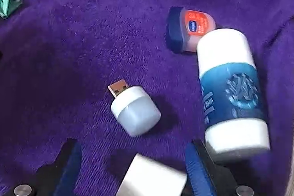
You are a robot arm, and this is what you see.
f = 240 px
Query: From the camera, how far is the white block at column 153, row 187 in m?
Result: 0.106
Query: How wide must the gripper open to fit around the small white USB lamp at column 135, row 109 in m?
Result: 0.023
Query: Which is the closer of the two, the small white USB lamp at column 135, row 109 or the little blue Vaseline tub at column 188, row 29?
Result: small white USB lamp
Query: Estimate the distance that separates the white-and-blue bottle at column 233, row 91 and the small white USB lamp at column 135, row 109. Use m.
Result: 0.054
